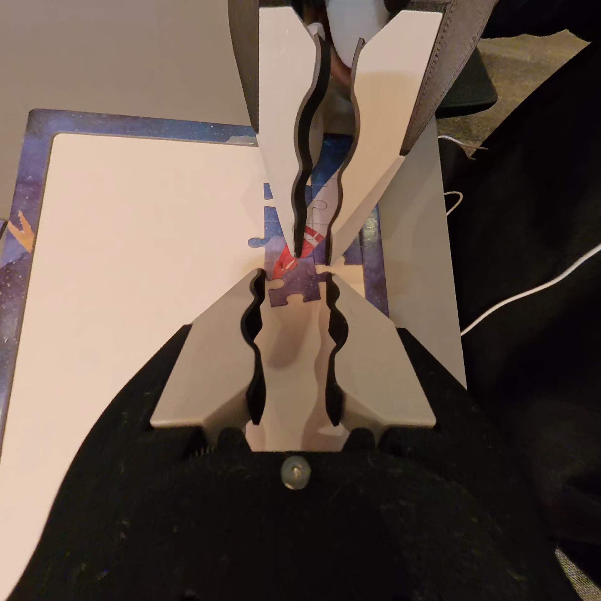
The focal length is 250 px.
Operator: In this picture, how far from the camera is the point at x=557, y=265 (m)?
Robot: Roughly 0.140 m
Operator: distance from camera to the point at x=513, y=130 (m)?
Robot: Roughly 0.188 m
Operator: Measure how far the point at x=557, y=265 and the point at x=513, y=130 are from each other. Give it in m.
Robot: Roughly 0.119 m
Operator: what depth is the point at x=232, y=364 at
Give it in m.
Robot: Roughly 0.079 m
